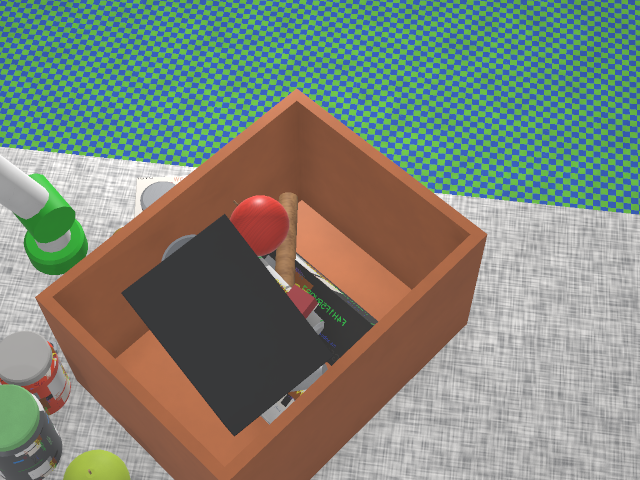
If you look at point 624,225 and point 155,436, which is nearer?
point 155,436

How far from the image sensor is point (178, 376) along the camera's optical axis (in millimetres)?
1347

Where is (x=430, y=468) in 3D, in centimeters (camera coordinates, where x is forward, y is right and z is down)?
(128.3, 13.2, 27.3)

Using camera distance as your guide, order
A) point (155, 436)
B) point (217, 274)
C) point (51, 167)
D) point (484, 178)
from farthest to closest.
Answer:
point (484, 178), point (51, 167), point (155, 436), point (217, 274)

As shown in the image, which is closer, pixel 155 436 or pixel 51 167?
pixel 155 436

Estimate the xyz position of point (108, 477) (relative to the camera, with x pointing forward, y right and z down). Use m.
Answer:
(1.214, -0.239, 0.268)

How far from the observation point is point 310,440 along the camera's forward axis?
46.35 inches

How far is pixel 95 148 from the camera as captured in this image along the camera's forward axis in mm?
2394

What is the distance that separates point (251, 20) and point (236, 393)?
1653 mm

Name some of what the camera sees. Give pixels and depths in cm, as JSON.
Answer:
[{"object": "jar", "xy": [34, 369], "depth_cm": 124.0}]

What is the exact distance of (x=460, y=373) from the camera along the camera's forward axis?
134.7 cm

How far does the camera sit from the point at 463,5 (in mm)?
2602

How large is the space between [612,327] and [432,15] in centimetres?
137.8

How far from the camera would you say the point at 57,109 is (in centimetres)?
245.2

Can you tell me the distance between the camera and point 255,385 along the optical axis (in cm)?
108.7

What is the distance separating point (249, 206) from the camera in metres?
1.238

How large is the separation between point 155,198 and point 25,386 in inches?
10.77

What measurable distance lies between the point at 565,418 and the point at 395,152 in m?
1.148
